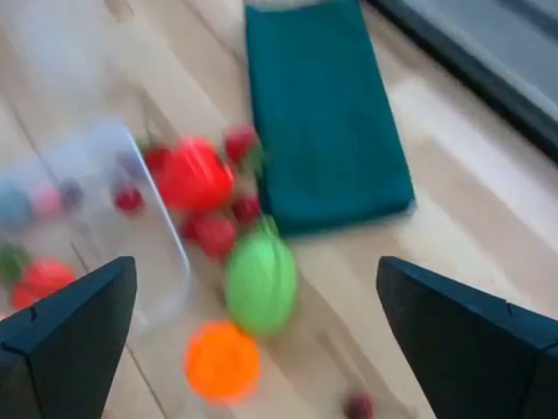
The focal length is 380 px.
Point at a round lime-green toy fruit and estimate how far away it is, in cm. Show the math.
Pixel: (260, 268)
Endpoints: (227, 278), (295, 278)
Span in the image = 295 - 227 = 68 px
Real span ≈ 4.7 cm
Distance = focal length · real span / span in the image = 380 · 4.7 / 68 = 26.3 cm
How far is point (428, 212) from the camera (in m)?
0.30
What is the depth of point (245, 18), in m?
0.37
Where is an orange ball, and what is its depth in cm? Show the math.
Pixel: (222, 359)
Endpoints: (185, 361), (258, 361)
Span in the image = 258 - 185 = 73 px
Real span ≈ 4.9 cm
Distance = focal length · real span / span in the image = 380 · 4.9 / 73 = 25.5 cm
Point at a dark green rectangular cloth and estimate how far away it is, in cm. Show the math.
Pixel: (335, 184)
Endpoints: (254, 124), (386, 96)
Span in the image = √((386 - 254)² + (124 - 96)²) = 135 px
Real span ≈ 11.8 cm
Distance = focal length · real span / span in the image = 380 · 11.8 / 135 = 33.2 cm
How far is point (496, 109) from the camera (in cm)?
31.9
